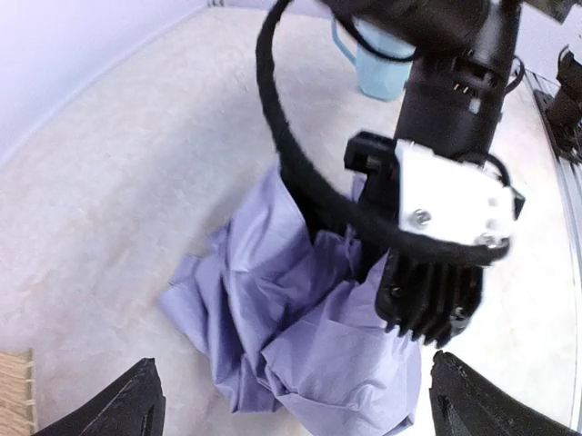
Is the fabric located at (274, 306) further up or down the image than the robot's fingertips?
Up.

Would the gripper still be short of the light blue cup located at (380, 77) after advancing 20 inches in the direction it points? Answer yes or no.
No.

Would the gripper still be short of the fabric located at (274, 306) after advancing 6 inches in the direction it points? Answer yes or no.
No.

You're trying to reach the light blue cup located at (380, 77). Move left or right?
Right.

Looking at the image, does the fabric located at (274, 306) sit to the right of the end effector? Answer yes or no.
No.

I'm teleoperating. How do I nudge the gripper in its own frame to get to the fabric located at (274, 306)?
Left 0.5 inches; down 1.7 inches; forward 3.3 inches.

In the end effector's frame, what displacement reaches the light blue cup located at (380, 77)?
Right 4.3 inches; up 3.3 inches; forward 13.1 inches.

